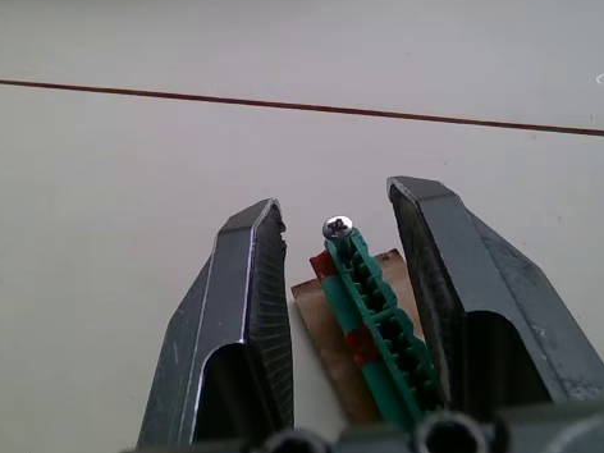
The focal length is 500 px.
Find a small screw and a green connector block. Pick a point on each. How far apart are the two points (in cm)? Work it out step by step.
Small screw: pixel (338, 227), depth ~ 11.2 cm
Green connector block: pixel (392, 357), depth ~ 10.0 cm
Offset in the image plane ~ 2.7 cm
Depth offset = 11.2 - 10.0 = 1.2 cm
Total distance = sqrt(offset in the image plane**2 + depth offset**2) = sqrt(2.7**2 + 1.2**2) = 3.0 cm
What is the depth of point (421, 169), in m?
0.134
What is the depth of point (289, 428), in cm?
7.1
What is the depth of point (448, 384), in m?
0.069
